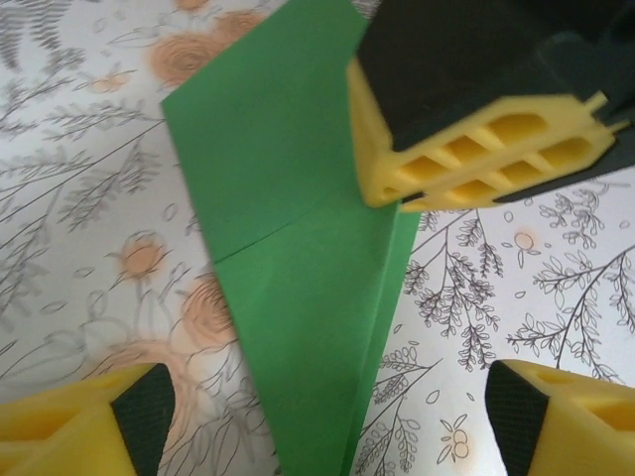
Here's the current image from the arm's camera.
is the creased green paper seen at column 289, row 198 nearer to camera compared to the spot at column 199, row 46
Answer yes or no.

Yes

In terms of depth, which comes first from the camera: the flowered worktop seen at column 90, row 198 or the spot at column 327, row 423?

spot at column 327, row 423

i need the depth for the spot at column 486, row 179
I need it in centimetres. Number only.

9.8

